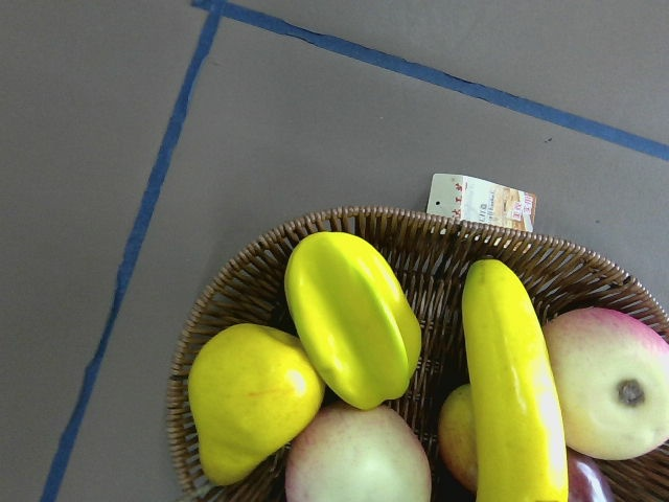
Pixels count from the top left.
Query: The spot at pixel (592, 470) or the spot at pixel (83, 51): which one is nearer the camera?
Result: spot at pixel (592, 470)
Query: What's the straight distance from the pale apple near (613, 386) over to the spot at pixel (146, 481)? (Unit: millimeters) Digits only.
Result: 288
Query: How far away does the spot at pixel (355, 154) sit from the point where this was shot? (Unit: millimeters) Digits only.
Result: 328
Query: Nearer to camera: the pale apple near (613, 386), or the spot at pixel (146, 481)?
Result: pale apple near (613, 386)
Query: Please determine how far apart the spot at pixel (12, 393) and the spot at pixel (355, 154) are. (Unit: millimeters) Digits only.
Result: 279
